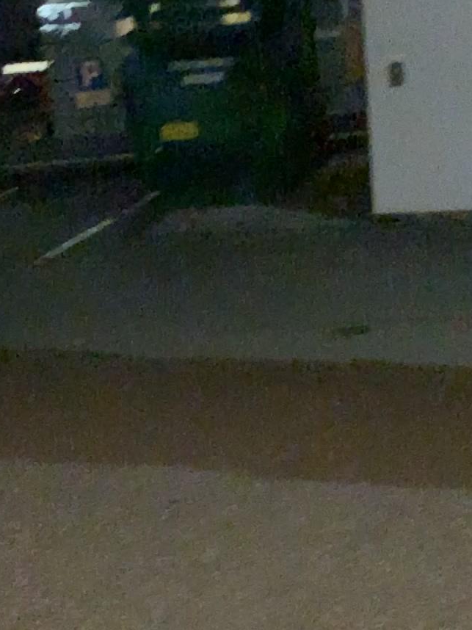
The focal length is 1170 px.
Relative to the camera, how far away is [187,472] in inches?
189

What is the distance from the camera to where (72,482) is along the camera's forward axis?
15.7ft

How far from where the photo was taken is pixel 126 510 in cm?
437

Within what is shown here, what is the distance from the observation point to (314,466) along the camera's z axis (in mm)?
4738

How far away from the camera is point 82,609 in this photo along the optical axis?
11.5ft

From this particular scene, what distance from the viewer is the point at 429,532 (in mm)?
3897
